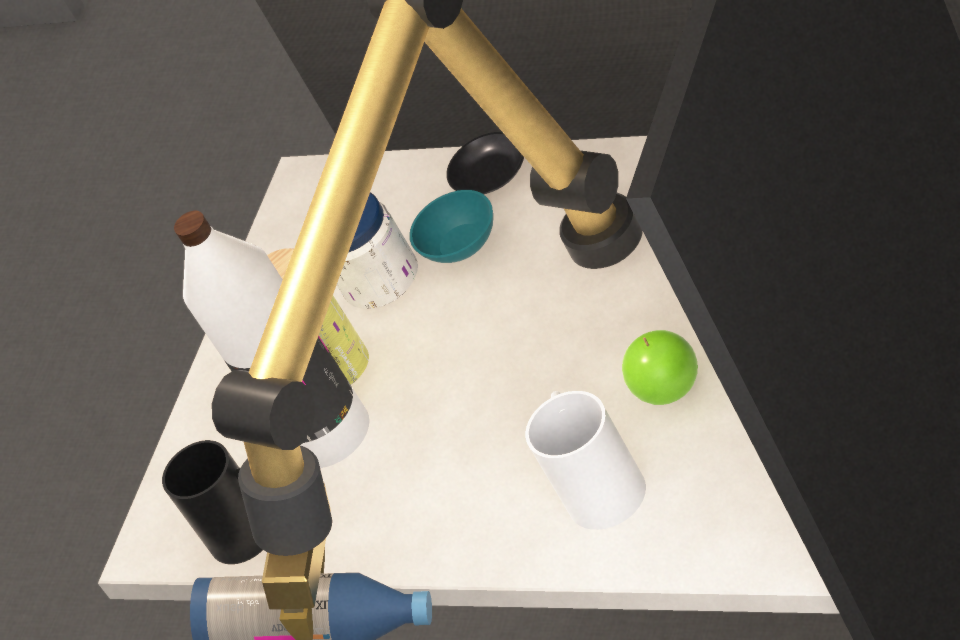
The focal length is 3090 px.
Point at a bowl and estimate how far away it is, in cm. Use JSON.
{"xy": [452, 226], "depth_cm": 314.3}
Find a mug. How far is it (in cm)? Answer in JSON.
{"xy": [211, 500], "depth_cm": 288.8}
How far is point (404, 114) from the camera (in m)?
3.39
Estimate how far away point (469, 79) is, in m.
2.81
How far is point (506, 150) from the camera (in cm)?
318.7
